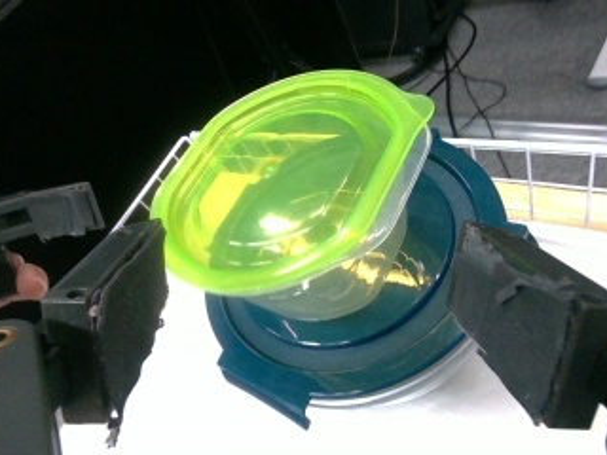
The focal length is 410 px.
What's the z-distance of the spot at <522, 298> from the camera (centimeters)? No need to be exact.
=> 7
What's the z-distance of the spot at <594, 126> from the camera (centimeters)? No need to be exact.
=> 128
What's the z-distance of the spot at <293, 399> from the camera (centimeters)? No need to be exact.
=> 16
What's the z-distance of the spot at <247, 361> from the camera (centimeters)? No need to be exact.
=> 18
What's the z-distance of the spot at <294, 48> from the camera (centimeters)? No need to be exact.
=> 154
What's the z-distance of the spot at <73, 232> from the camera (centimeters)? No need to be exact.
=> 20
